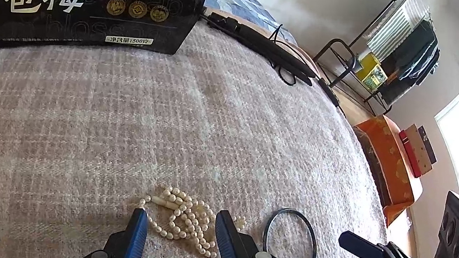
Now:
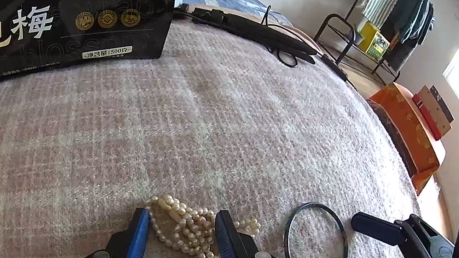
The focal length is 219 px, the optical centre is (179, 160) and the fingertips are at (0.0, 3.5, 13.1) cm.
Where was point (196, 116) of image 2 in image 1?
[202, 116]
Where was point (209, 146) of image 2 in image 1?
[211, 145]
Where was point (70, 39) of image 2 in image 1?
[99, 20]
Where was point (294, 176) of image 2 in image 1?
[277, 183]
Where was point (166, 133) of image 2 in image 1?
[175, 126]
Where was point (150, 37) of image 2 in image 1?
[172, 34]
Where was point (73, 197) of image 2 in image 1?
[86, 170]
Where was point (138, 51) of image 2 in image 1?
[157, 44]
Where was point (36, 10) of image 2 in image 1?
out of view
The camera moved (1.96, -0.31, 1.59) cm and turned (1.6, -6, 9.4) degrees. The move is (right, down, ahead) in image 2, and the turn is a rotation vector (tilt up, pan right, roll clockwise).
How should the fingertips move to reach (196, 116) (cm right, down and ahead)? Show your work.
Same point in image 1: (202, 116)
Lens distortion: small
With the camera's turn undone = (202, 116) rotated by (-1.6, 6, -9.4) degrees = (218, 117)
Disparity in x = 218 - 196 = 22 px
Pixels from centre = 218 - 179 = 39 px
Depth = (focal length · move right - pixels from centre · move ahead) / disparity = (219 · 1.96 - 39 · 1.59) / 22 = (429.24 - 62.01) / 22 = 367.23 / 22 = 16.7 cm
Right of the camera = (x - centre x) · depth / focal length = (196 - 179) · 16.7 / 219 = 1.3 cm
Down from the camera = (y - centre y) · depth / focal length = (116 - 160) · 16.7 / 219 = -3.4 cm
Offset = (right, down, depth) - fingertips = (1.3, -3.4, 16.7) - (0.0, 3.5, 13.1) = (1.3, -6.9, 3.6) cm
Between the fingers? no
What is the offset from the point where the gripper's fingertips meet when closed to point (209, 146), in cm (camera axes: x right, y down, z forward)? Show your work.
Same point in image 1: (211, 145)
Lens distortion: small
With the camera's turn undone = (211, 145) rotated by (-1.6, 6, -9.4) degrees = (232, 144)
Disparity in x = 232 - 209 = 23 px
Pixels from centre = 232 - 179 = 53 px
Depth = (focal length · move right - pixels from centre · move ahead) / disparity = (219 · 1.96 - 53 · 1.59) / 23 = (429.24 - 84.27) / 23 = 344.97 / 23 = 15.0 cm
Right of the camera = (x - centre x) · depth / focal length = (209 - 179) · 15.0 / 219 = 2.1 cm
Down from the camera = (y - centre y) · depth / focal length = (146 - 160) · 15.0 / 219 = -1.0 cm
Offset = (right, down, depth) - fingertips = (2.1, -1.0, 15.0) - (0.0, 3.5, 13.1) = (2.1, -4.5, 1.9) cm
Between the fingers? no
